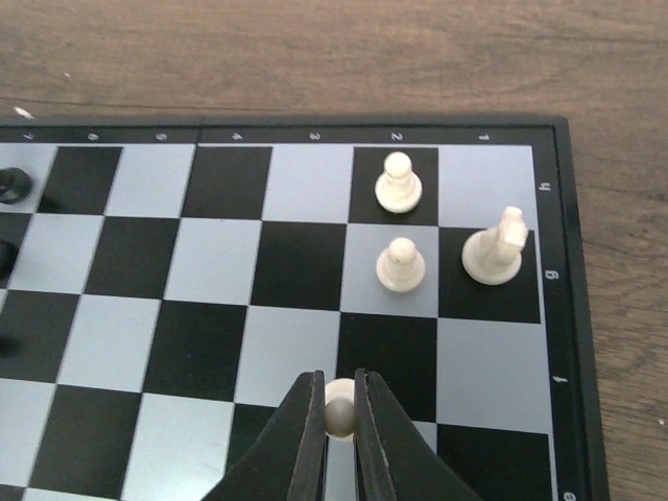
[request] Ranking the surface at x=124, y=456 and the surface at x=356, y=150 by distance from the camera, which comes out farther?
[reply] The more distant is the surface at x=356, y=150.
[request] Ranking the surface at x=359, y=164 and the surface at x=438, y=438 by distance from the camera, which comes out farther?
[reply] The more distant is the surface at x=359, y=164.
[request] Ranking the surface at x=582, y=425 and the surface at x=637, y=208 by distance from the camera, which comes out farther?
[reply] The more distant is the surface at x=637, y=208.
